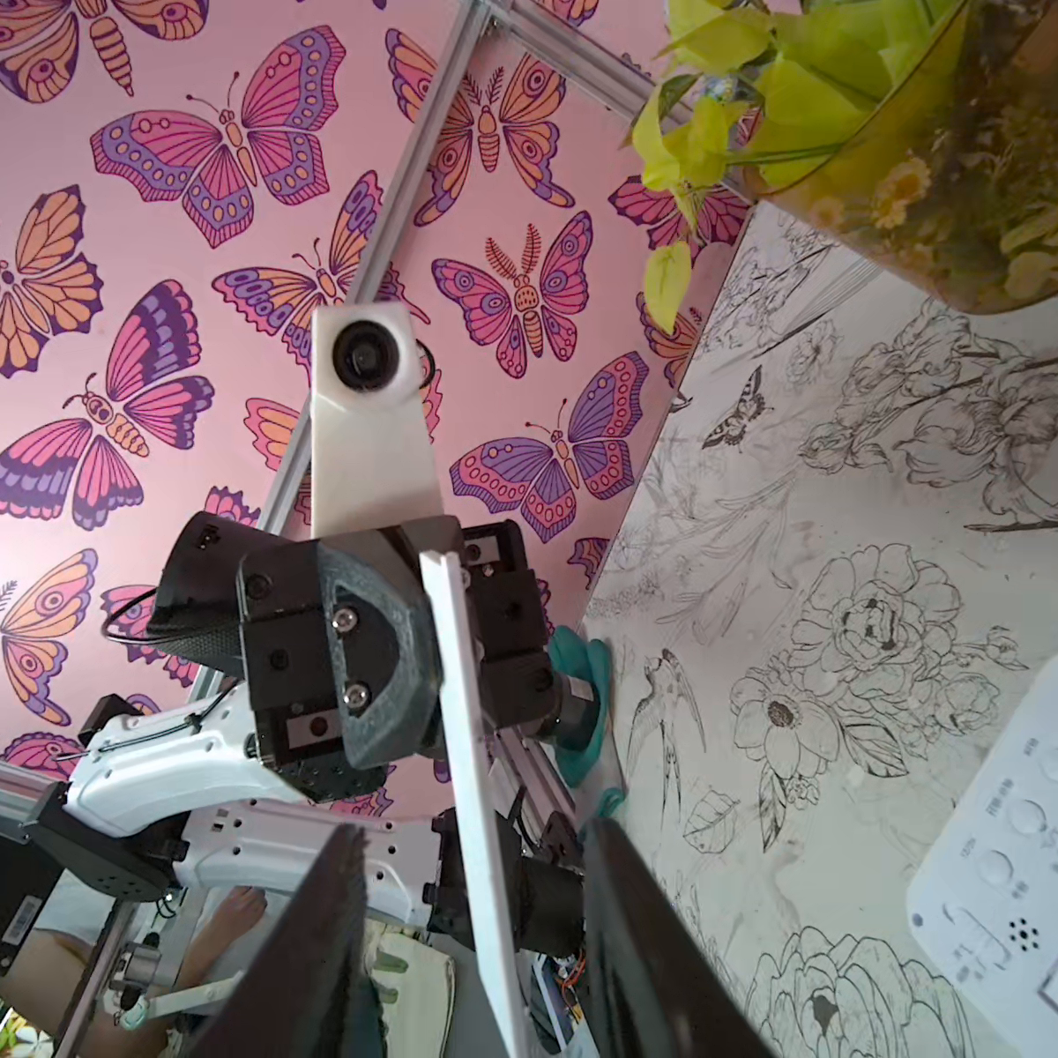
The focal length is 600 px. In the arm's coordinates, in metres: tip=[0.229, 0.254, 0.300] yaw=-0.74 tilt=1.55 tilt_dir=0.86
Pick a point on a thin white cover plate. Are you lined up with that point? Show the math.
Thin white cover plate: pixel (470, 733)
Where the gripper would land, going straight down: right of the picture
Gap right in the picture: about 0.000 m
Gap up in the picture: about 0.023 m
Picture right, in the arm's axes = (cos(yaw), sin(yaw)) = (cos(-0.74), sin(-0.74)) = (0.738, -0.674)
Picture up, in the arm's axes = (-sin(yaw), cos(yaw)) = (0.674, 0.738)
Move = gap right * picture right + gap up * picture up = 0.000 * (0.738, -0.674) + 0.023 * (0.674, 0.738) = (0.016, 0.017) m
Goal = tip + move = (0.229, 0.254) + (0.016, 0.017) = (0.245, 0.271) m
Distance to move = sqrt(0.016^2 + 0.017^2) = 0.023 m
Lined up (within 0.02 m)? 0.023 >= 0.02, so no
